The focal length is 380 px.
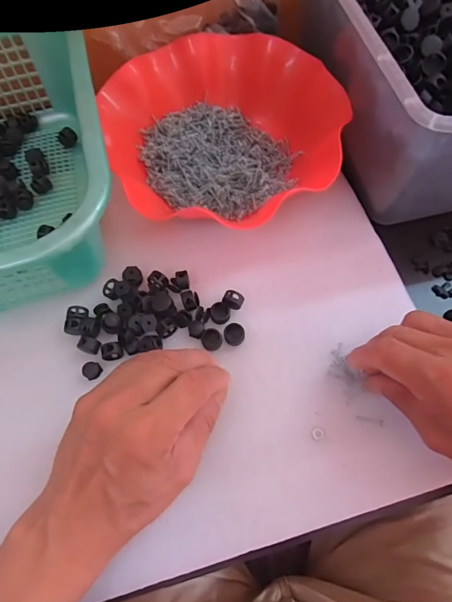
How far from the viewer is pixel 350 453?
0.907 feet

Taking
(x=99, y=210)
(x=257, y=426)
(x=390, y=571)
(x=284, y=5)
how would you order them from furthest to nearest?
1. (x=284, y=5)
2. (x=390, y=571)
3. (x=257, y=426)
4. (x=99, y=210)

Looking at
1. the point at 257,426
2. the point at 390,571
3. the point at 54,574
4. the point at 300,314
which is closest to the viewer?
the point at 54,574

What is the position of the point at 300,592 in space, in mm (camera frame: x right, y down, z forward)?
(74, 287, 374)

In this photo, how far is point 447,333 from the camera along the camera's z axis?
24.9 cm

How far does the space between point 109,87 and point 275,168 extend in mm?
179

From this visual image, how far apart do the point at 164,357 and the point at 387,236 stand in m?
0.248

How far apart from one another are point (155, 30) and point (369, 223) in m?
0.283

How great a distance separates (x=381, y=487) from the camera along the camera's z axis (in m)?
0.265

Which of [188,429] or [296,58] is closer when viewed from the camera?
[188,429]

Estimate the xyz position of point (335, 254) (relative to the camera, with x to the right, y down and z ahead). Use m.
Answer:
(0.102, -0.043, 0.354)

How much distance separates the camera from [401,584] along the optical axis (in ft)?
1.169

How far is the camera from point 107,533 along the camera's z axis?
0.208 meters

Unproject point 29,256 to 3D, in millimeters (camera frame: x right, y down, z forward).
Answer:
(-123, -28, 238)

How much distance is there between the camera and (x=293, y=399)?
0.292 meters

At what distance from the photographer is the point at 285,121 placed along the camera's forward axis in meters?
0.394

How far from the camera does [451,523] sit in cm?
36.6

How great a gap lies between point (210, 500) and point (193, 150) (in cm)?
30.5

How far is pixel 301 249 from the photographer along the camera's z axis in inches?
14.10

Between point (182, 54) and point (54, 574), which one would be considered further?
point (182, 54)

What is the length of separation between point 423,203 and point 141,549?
356mm

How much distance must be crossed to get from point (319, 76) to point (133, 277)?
260mm

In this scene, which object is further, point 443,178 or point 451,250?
point 451,250
